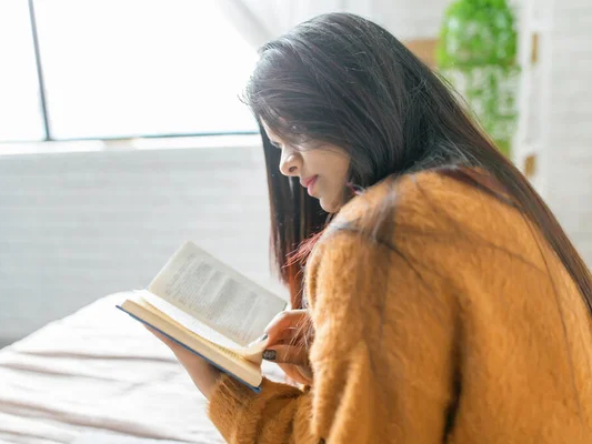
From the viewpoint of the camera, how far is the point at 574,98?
2221mm

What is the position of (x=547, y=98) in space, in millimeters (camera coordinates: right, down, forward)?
(859, -424, 2186)

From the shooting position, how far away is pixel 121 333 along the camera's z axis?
1.53m

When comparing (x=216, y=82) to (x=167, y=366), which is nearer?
(x=167, y=366)

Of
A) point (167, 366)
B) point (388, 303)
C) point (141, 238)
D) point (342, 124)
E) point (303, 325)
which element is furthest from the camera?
point (141, 238)

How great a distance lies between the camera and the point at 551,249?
73 centimetres

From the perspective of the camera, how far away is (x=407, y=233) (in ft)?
2.09

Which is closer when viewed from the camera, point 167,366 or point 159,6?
point 167,366

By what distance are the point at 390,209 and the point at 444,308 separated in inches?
4.4

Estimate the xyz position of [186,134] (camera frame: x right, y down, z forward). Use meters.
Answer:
(-0.44, -0.35, 2.58)

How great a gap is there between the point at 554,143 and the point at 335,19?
1.64 meters

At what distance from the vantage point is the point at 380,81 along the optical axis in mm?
817

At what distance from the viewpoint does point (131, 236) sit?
8.33 feet

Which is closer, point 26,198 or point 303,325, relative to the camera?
point 303,325

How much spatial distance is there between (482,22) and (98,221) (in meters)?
1.60

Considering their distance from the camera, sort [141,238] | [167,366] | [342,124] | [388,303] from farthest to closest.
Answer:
[141,238]
[167,366]
[342,124]
[388,303]

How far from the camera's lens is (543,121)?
2182mm

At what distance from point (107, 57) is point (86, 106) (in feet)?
0.75

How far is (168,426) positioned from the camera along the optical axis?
1.14 m

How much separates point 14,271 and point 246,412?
6.81ft

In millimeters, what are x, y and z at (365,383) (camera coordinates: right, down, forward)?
(70, 161, 640)

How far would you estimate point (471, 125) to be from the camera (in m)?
0.86

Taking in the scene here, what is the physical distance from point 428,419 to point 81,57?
243 cm
